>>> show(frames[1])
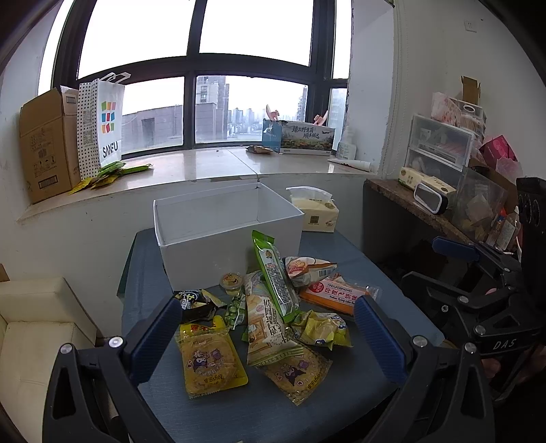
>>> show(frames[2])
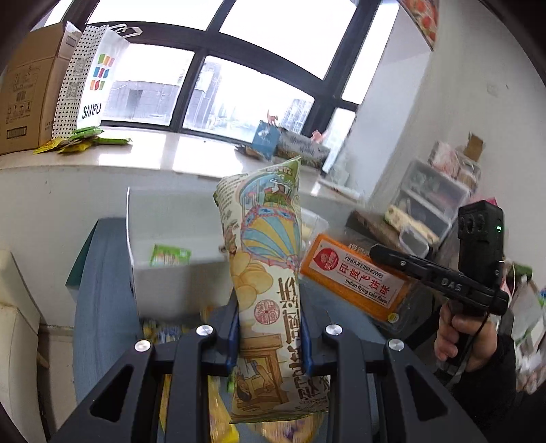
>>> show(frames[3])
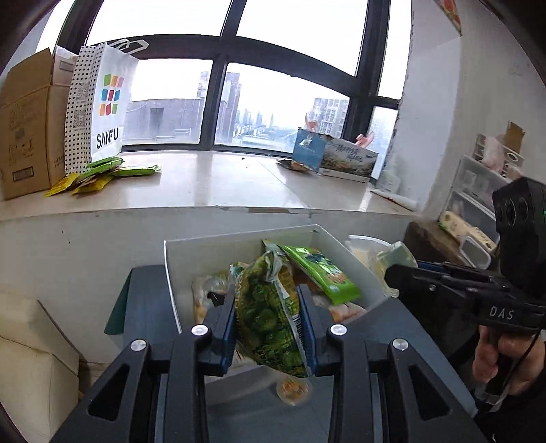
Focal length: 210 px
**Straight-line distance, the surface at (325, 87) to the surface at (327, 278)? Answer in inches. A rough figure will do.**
38 inches

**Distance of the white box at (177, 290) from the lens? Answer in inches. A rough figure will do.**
13 inches

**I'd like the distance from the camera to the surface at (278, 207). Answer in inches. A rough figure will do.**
17 inches

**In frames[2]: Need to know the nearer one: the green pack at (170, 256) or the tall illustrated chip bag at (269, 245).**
the tall illustrated chip bag

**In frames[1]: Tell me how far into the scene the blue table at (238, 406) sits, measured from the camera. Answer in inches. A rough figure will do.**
8 inches

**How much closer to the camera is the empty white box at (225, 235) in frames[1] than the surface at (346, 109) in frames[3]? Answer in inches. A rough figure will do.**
22 inches

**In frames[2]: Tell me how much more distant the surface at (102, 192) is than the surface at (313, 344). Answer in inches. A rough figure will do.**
11 inches

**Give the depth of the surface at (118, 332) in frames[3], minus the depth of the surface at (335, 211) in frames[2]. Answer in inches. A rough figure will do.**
-13 inches

